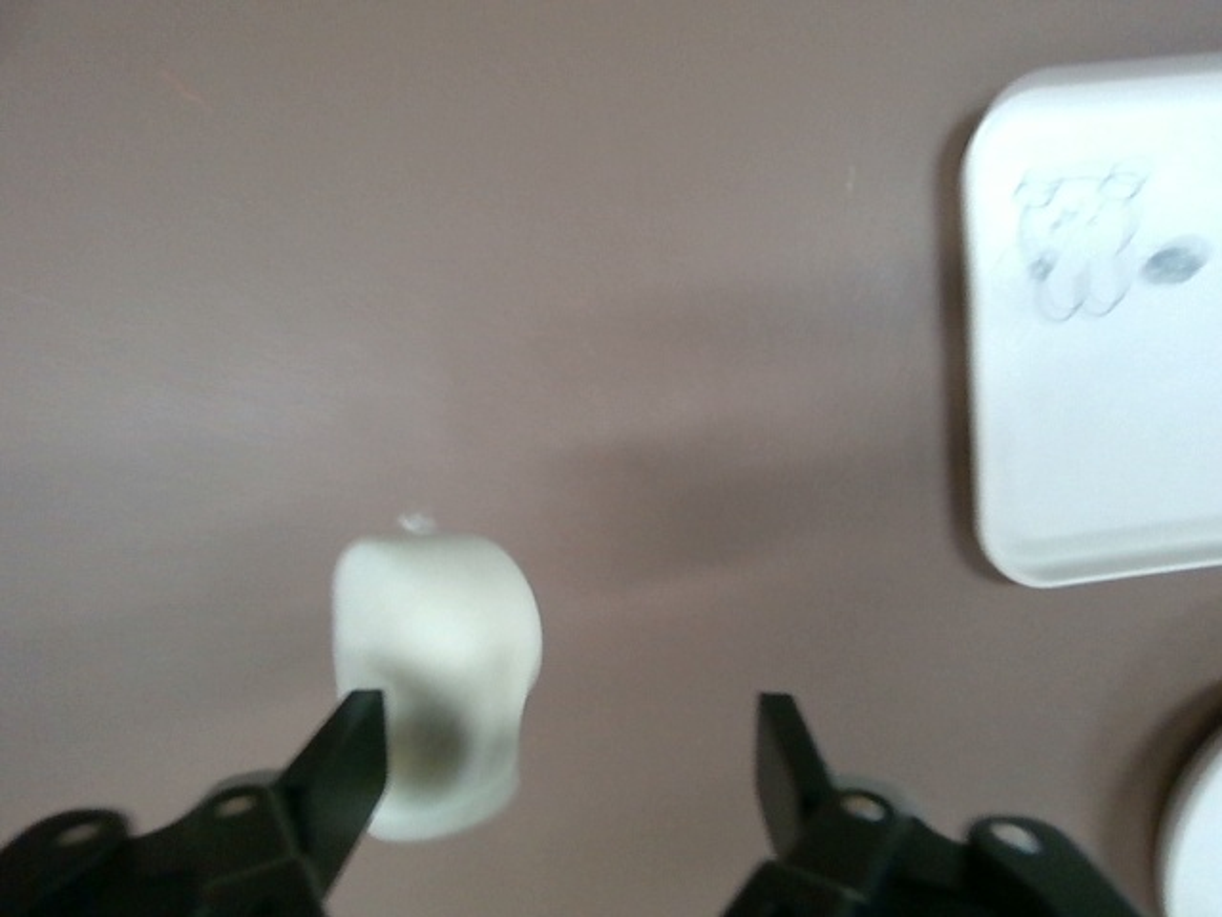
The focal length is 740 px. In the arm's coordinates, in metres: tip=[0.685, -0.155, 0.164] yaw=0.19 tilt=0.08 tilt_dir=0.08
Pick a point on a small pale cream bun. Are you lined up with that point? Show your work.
Small pale cream bun: pixel (436, 682)
Where the gripper would land: (563, 567)
Offset right in the picture: about -0.032 m
Offset up in the picture: about 0.010 m (measured parallel to the ground, though from here the point appears below the landing spot)
Picture right, in the arm's axes = (cos(yaw), sin(yaw)) = (cos(0.19), sin(0.19)) = (0.982, 0.189)
Picture up, in the arm's axes = (-sin(yaw), cos(yaw)) = (-0.189, 0.982)
Move = offset right * picture right + offset up * picture up = -0.032 * (0.982, 0.189) + 0.010 * (-0.189, 0.982) = (-0.033, 0.004) m
Goal = tip + move = (0.685, -0.155) + (-0.033, 0.004) = (0.652, -0.151) m
Length of the move = sqrt((-0.033)^2 + 0.004^2) = 0.033 m
Lined up (within 0.02 m)? 0.033 >= 0.02, so no
